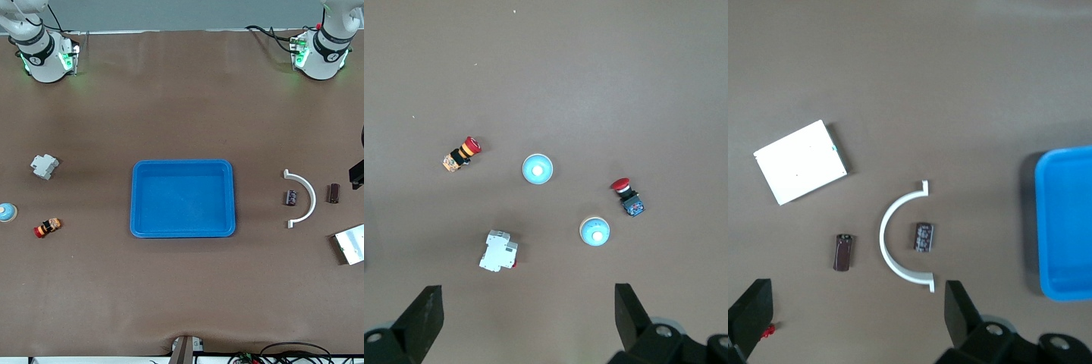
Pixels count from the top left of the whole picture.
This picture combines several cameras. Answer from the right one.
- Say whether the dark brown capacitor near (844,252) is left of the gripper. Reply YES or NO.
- YES.
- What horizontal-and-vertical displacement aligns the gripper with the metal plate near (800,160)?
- 116 mm to the left / 73 mm up.
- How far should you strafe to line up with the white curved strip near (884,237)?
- 22 mm to the right.
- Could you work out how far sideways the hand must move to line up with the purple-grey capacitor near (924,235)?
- 91 mm to the right.
